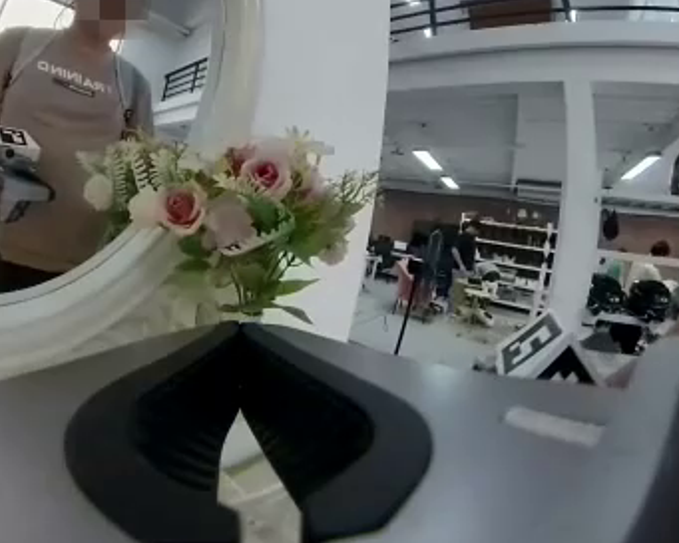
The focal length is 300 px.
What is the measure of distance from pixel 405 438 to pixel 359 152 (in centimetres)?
74.1

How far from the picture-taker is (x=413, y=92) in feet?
8.824

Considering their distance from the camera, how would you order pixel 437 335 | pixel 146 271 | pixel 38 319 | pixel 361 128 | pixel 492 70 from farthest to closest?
pixel 437 335 → pixel 492 70 → pixel 361 128 → pixel 146 271 → pixel 38 319

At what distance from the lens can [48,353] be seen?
0.193m

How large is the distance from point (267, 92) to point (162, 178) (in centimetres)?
26.1

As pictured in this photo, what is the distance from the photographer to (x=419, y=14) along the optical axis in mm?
2444

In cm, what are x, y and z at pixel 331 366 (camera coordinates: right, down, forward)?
(-0.1, 2.5, 8.3)

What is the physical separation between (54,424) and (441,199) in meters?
7.066

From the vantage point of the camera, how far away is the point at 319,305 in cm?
70.5

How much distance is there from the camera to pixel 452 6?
7.649 feet

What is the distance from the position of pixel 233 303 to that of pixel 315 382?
241mm

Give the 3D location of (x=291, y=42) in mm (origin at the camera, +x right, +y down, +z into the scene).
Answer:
(-53, -354, 382)

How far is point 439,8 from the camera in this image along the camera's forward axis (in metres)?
2.382

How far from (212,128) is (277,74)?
6.29 inches

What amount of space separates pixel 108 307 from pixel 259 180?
0.192 meters

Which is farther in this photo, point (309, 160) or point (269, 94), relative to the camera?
point (269, 94)

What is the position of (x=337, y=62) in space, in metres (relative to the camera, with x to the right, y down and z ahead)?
(0.021, -0.418, 0.531)

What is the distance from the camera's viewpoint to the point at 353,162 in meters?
0.701

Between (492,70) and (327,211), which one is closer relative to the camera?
(327,211)

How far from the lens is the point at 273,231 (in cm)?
22.1

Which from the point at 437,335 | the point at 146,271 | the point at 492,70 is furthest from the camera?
the point at 437,335

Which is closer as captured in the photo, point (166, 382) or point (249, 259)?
point (166, 382)

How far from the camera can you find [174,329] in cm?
31.2
